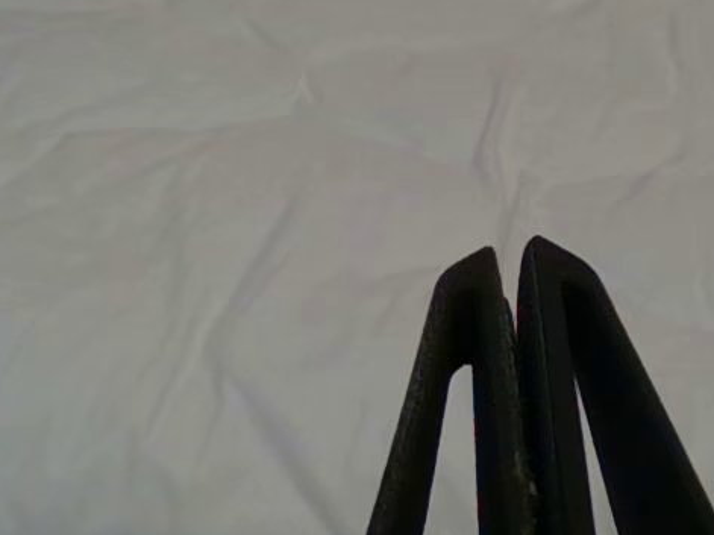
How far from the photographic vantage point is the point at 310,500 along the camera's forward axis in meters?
0.43

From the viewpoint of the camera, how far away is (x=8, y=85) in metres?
0.69

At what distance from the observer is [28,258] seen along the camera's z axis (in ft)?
1.78

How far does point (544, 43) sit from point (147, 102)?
0.30 m

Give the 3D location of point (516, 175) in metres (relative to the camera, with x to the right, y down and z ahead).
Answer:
(0.098, -0.056, 0.615)

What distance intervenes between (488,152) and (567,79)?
0.395 ft

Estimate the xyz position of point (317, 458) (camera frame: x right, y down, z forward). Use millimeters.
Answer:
(-18, 86, 444)

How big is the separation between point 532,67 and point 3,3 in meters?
0.41

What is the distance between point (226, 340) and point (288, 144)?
0.19 meters

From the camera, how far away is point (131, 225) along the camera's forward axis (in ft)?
1.86

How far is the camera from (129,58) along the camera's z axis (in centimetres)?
72.6

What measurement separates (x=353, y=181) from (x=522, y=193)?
0.10m

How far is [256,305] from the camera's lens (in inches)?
20.21

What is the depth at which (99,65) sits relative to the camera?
2.348ft

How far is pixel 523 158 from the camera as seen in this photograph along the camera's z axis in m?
0.63

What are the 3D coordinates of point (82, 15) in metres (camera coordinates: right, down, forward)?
(-0.208, -0.190, 0.782)

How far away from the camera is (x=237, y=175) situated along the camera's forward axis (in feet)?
2.00
